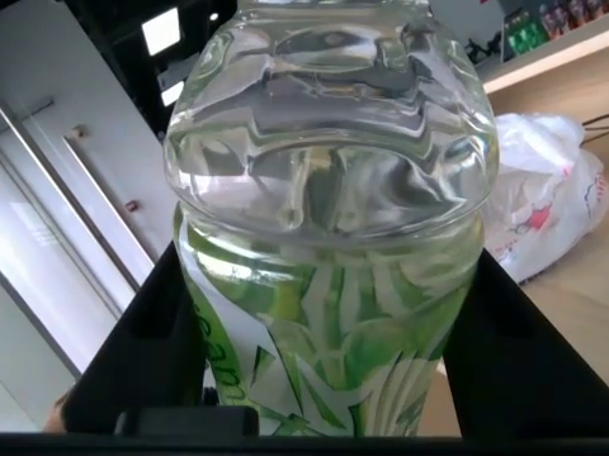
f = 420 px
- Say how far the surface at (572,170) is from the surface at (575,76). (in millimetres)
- They're about 333 millimetres apart.
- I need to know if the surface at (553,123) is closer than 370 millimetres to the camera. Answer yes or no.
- No.
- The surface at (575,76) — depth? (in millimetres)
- 704 millimetres or so.
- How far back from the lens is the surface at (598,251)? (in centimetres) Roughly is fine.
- 46 centimetres or so.
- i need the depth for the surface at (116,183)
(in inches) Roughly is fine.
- Roughly 126 inches.
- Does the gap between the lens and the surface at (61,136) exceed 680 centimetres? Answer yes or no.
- No.
